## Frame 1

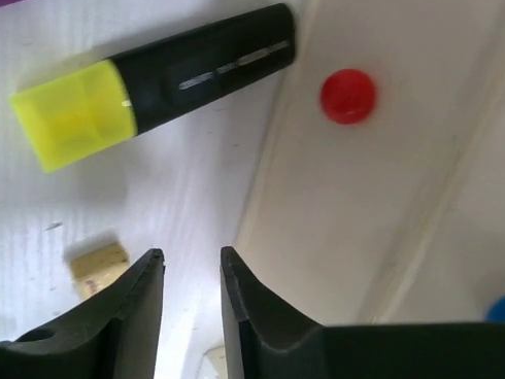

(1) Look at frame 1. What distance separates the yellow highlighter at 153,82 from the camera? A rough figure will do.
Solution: 13 centimeters
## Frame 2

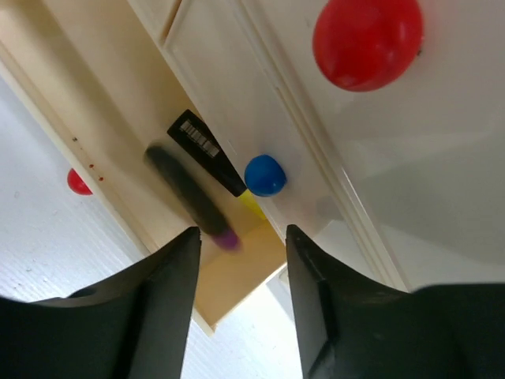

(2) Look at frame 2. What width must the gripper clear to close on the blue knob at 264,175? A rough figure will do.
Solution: 2 centimeters
